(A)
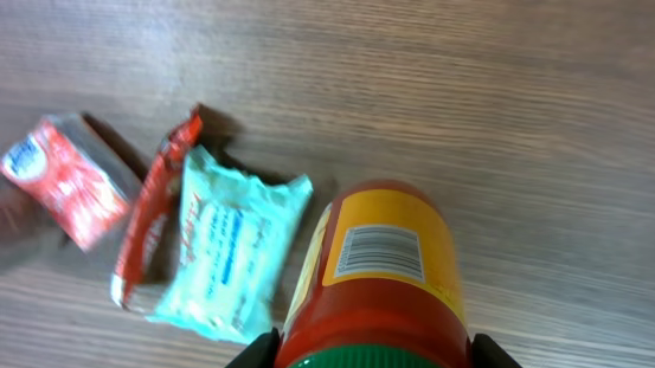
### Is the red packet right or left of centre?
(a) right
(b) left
b

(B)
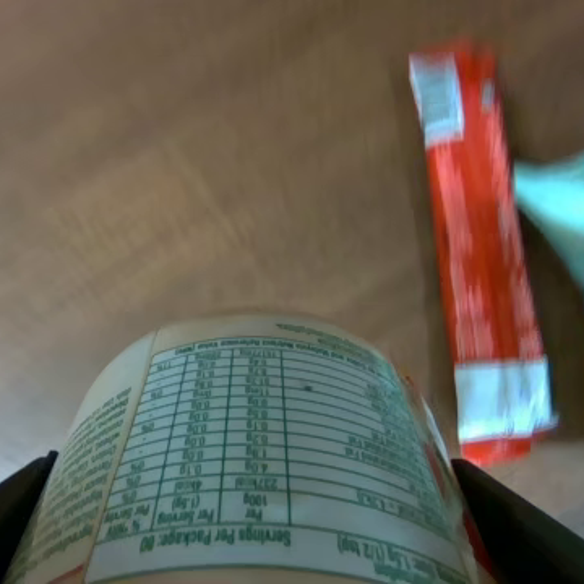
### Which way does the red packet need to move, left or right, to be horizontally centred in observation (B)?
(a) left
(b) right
a

